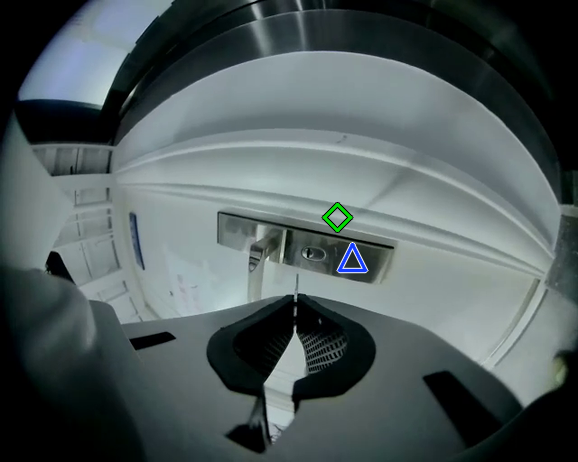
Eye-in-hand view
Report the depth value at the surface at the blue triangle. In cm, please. approximately 20.0 centimeters
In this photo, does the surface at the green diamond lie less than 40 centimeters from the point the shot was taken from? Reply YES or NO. YES
